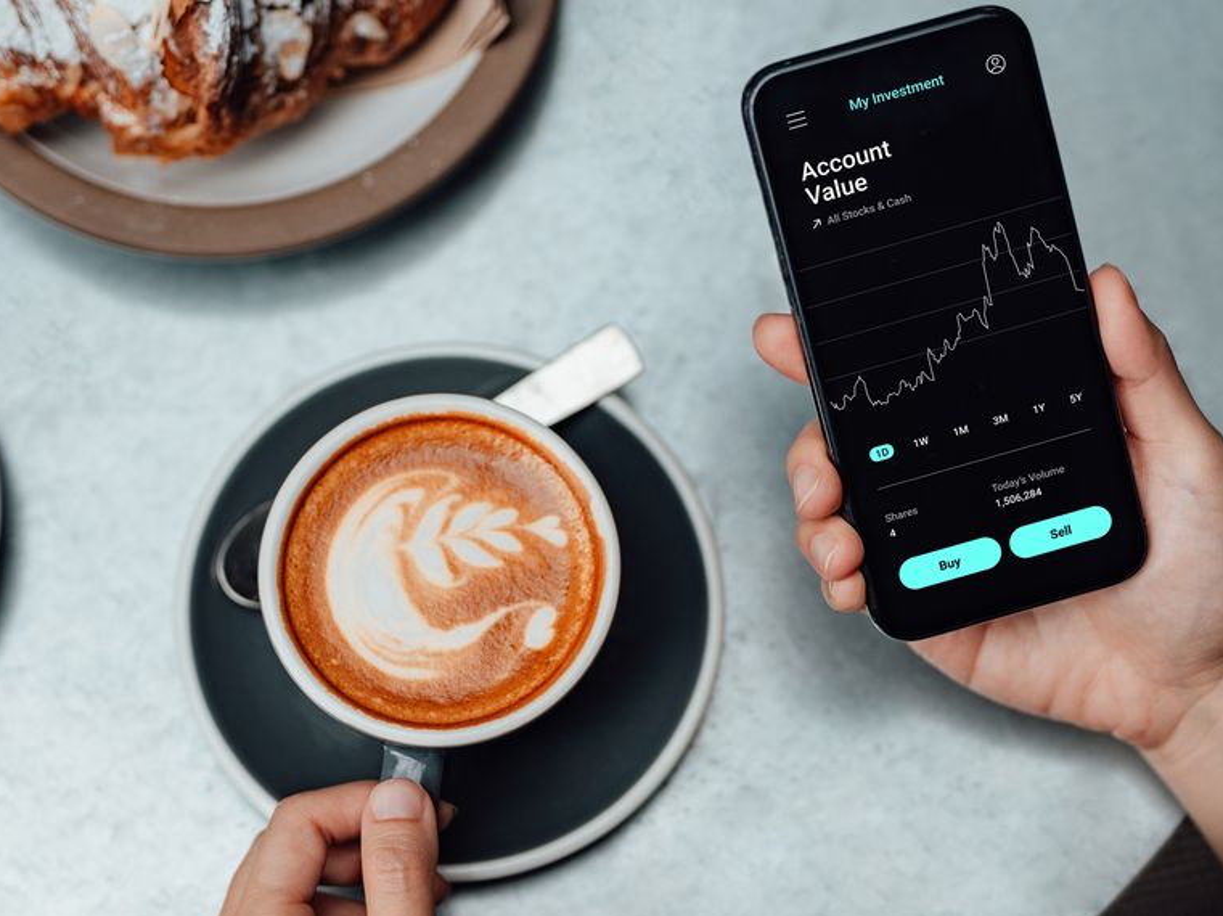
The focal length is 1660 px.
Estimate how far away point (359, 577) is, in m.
0.441
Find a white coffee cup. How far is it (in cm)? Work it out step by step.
Pixel: (336, 707)
Edges: (389, 776), (468, 394)
Size in the image = √((468 - 389)² + (776 - 394)²) = 390 px
Physical size ≈ 10.1 cm
Distance = focal length × physical size / size in the image = 1660 × 10.1 / 390 = 43.0 cm
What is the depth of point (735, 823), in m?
0.479
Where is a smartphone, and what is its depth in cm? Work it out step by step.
Pixel: (947, 317)
Edges: (879, 39), (1014, 608)
Size in the image = √((1014 - 879)² + (608 - 39)²) = 585 px
Physical size ≈ 14.8 cm
Distance = focal length × physical size / size in the image = 1660 × 14.8 / 585 = 42.0 cm
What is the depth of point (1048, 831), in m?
0.484
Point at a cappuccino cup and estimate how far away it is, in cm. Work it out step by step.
Pixel: (439, 576)
Edges: (360, 731), (518, 415)
Size in the image = √((518 - 360)² + (731 - 415)²) = 353 px
Physical size ≈ 9.4 cm
Distance = focal length × physical size / size in the image = 1660 × 9.4 / 353 = 44.2 cm
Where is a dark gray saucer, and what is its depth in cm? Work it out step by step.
Pixel: (552, 749)
Edges: (185, 585), (712, 680)
Size in the image = √((712 - 185)² + (680 - 585)²) = 535 px
Physical size ≈ 14.7 cm
Distance = focal length × physical size / size in the image = 1660 × 14.7 / 535 = 45.6 cm
